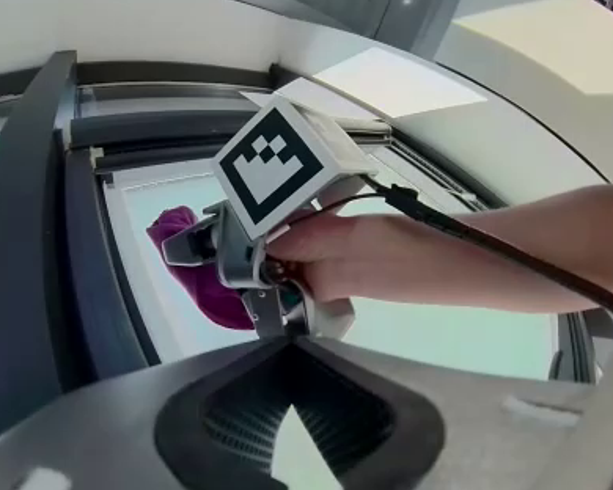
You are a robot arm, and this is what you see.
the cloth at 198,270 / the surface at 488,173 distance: 82.7 cm
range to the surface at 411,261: 13.8 cm
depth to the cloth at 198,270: 21.0 cm
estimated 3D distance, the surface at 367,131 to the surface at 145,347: 71.6 cm
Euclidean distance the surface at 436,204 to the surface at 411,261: 65.6 cm
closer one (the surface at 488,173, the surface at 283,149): the surface at 283,149
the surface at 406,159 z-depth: 70.7 cm
